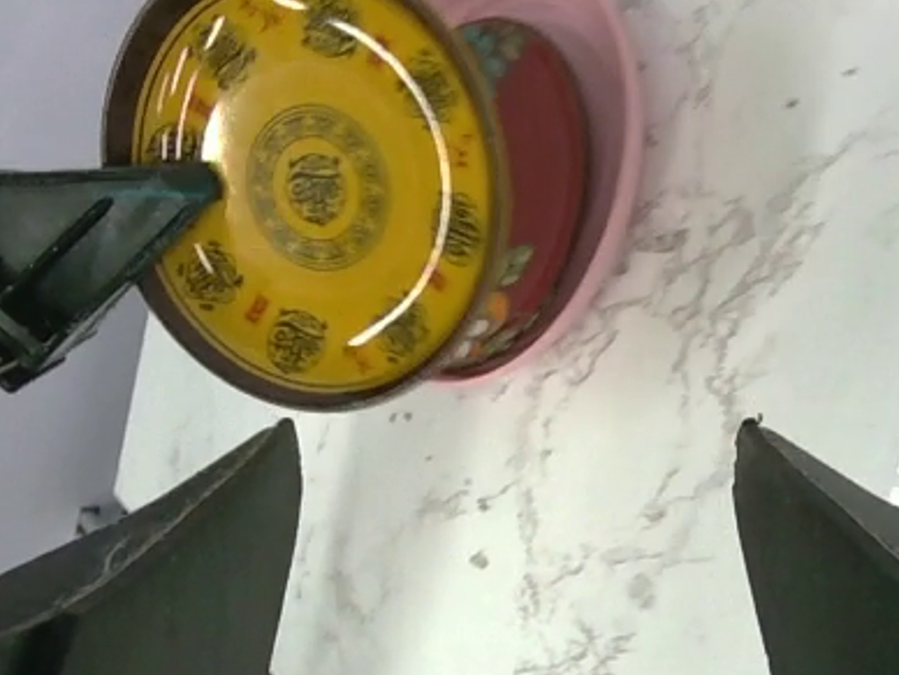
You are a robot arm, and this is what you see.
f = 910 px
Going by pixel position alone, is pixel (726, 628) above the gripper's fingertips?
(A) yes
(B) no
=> (B)
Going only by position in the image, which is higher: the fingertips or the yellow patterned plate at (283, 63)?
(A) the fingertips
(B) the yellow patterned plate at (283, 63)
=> (B)
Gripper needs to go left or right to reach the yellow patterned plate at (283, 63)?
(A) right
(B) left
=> (B)
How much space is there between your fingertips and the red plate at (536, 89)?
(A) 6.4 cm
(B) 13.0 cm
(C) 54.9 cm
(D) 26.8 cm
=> (D)
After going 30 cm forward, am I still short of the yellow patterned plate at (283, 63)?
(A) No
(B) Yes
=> (A)
